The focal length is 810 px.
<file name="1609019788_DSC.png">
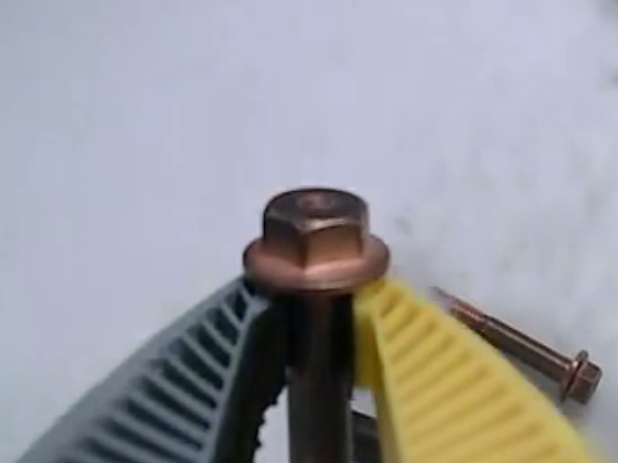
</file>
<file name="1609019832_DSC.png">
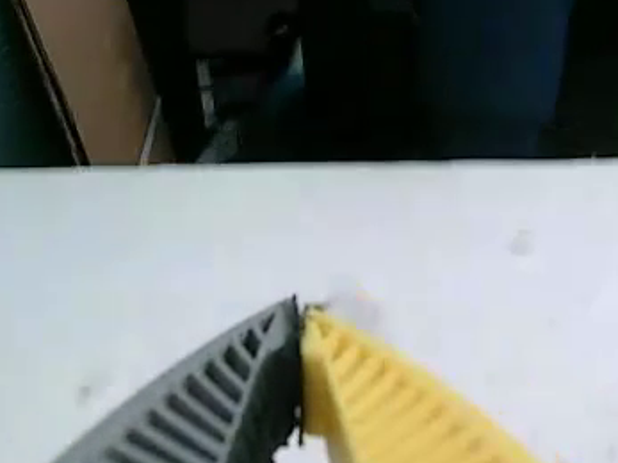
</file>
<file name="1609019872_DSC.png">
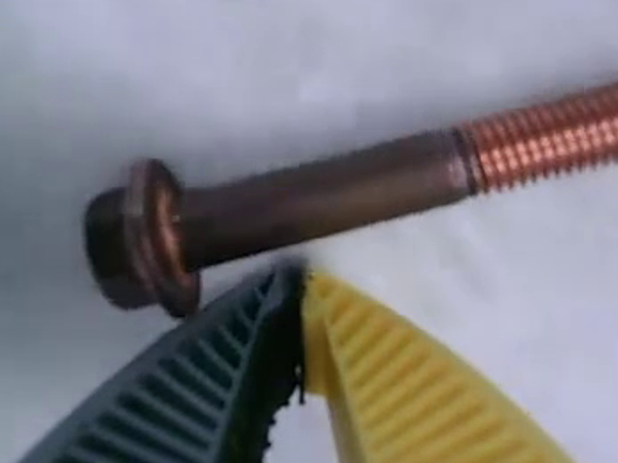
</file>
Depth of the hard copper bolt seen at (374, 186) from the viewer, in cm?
Approximately 10.5 centimeters.

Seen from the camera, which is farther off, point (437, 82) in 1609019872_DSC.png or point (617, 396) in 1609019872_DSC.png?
Point (617, 396) in 1609019872_DSC.png is farther.

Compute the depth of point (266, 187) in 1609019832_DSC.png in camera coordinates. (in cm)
Its depth is about 44.0 centimeters.

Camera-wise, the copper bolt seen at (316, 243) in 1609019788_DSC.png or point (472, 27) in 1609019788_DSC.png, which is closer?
The copper bolt seen at (316, 243) in 1609019788_DSC.png sits closer.

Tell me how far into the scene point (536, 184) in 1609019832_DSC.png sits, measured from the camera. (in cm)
That's 45.0 centimeters.

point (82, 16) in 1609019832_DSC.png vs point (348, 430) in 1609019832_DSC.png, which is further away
Point (82, 16) in 1609019832_DSC.png.

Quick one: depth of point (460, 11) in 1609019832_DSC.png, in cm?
Approximately 46.0 centimeters.

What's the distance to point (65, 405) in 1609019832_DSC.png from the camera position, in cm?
Roughly 34.1 centimeters from the viewpoint.

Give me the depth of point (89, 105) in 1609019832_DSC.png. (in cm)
Estimated at 95.8 centimeters.

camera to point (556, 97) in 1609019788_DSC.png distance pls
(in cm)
I'd estimate 30.7 centimeters.

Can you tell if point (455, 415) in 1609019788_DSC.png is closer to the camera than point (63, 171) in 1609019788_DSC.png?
yes

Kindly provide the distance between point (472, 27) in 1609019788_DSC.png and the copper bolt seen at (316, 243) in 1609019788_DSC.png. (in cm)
~23.4 centimeters

